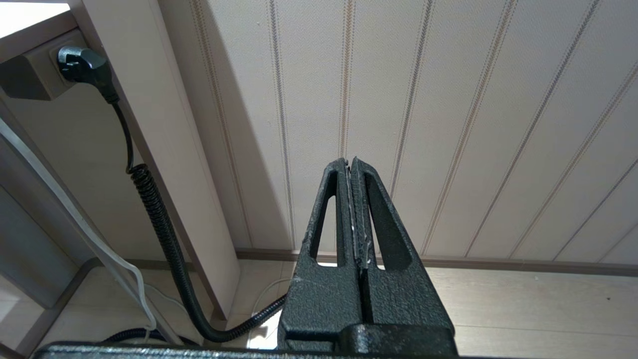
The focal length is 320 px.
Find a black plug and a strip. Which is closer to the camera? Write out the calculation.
Black plug: pixel (85, 68), depth ≈ 32.3 cm
Strip: pixel (448, 185), depth ≈ 66.6 cm
Depths: 32.3 < 66.6
Answer: black plug
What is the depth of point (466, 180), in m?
0.65
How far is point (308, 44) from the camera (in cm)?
51.8
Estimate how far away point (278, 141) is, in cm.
65.4
